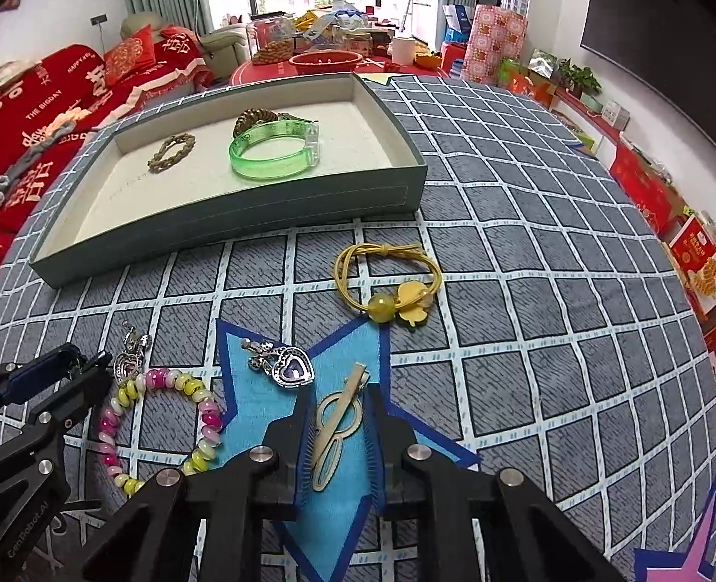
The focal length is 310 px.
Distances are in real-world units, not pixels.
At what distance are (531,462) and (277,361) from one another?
0.127m

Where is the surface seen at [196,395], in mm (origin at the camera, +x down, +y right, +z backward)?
(45, -71, -117)

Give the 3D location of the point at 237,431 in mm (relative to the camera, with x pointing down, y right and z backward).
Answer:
(60, -52, -115)

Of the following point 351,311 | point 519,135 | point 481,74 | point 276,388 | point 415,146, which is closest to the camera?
point 276,388

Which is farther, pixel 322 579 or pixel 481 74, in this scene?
pixel 481 74

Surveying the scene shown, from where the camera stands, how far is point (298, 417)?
94 mm

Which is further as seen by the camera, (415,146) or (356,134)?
(356,134)

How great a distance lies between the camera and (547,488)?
0.328ft

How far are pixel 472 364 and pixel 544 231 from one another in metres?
0.125

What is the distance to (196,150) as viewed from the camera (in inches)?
9.41

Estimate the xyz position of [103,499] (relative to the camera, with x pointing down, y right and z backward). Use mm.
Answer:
(101, -126, -85)

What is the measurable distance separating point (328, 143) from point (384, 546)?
26.9cm

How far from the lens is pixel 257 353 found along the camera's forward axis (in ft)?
0.436

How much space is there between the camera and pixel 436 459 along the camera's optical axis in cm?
7.3

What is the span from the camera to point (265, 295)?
0.154 m

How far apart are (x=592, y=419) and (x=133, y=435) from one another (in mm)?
235

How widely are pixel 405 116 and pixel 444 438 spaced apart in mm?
296

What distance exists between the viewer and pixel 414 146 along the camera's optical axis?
179 mm

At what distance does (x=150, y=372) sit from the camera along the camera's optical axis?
0.122 m

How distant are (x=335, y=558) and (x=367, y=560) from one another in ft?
0.042

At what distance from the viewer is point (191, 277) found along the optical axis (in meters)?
0.161

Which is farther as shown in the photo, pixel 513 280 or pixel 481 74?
pixel 481 74

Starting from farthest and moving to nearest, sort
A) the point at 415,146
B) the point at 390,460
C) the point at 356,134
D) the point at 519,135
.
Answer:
the point at 519,135 > the point at 356,134 > the point at 415,146 > the point at 390,460
